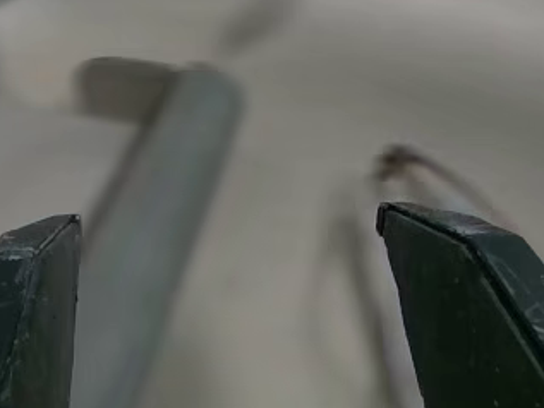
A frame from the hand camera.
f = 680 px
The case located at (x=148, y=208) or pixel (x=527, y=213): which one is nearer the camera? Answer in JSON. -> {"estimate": "case located at (x=148, y=208)"}
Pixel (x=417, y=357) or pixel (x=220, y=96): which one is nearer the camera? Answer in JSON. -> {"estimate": "pixel (x=417, y=357)"}
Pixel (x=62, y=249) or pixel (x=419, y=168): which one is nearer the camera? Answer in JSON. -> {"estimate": "pixel (x=62, y=249)"}
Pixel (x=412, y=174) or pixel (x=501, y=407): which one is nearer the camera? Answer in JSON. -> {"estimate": "pixel (x=501, y=407)"}
